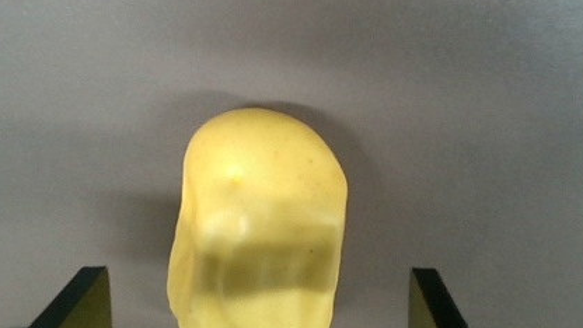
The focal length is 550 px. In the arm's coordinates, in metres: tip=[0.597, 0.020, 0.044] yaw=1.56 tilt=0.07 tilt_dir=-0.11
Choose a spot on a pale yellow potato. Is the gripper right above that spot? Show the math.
Pale yellow potato: at (254, 264)
Spot straight below the gripper: (260, 306)
Offset right in the picture ≈ 0.000 m
Offset up in the picture ≈ 0.020 m
Picture right, in the arm's axes = (cos(yaw), sin(yaw)) = (cos(1.56), sin(1.56)) = (0.011, 1.000)
Picture up, in the arm's axes = (-sin(yaw), cos(yaw)) = (-1.000, 0.011)
Move = offset right × picture right + offset up × picture up = 0.000 × (0.011, 1.000) + 0.020 × (-1.000, 0.011) = (-0.020, 0.000) m
Target = tip + move = (0.597, 0.020) + (-0.020, 0.000) = (0.577, 0.020) m
Distance to move = √((-0.020)² + 0.000²) = 0.02000 m
Lined up (within 0.02 m)? 0.02000 ≥ 0.02, so no
